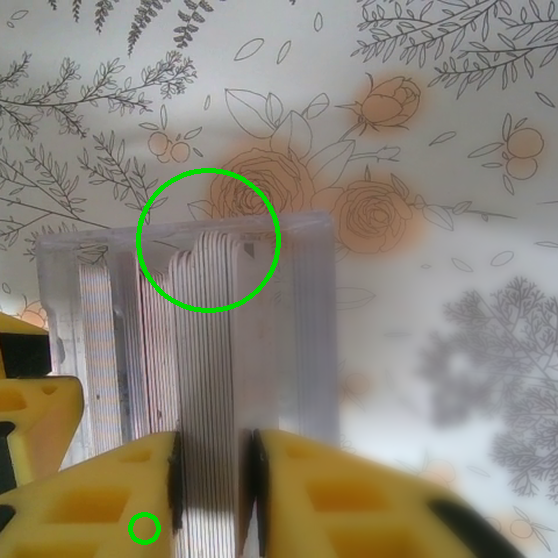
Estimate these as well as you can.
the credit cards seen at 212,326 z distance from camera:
3 in
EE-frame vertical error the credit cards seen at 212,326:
up by 1 in
